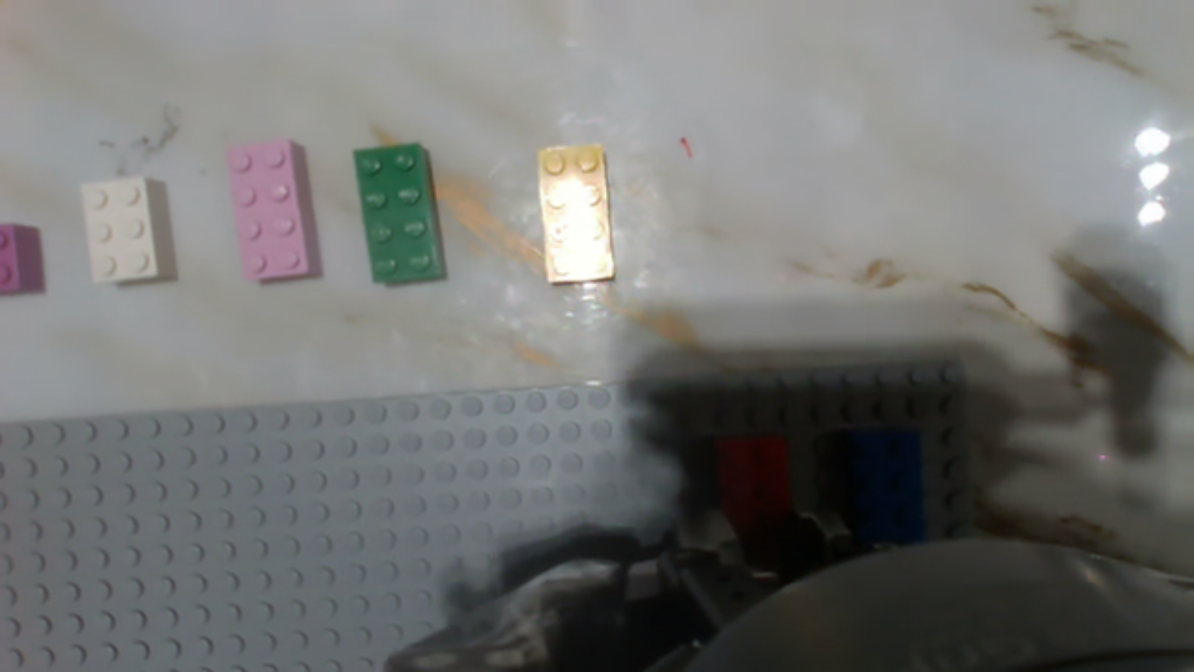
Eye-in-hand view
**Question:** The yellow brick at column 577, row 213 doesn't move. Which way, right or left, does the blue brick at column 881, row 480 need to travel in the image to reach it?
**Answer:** Left

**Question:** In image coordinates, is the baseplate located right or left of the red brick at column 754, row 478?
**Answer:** Left

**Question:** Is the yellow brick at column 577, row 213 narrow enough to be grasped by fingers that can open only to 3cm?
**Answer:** Yes

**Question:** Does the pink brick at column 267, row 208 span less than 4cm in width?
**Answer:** Yes

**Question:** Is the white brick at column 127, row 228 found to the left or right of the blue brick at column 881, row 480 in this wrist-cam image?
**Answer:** Left

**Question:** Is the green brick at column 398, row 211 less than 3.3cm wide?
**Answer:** Yes

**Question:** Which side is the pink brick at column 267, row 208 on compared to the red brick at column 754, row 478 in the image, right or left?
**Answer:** Left

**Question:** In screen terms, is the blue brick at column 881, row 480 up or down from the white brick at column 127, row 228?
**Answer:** Down

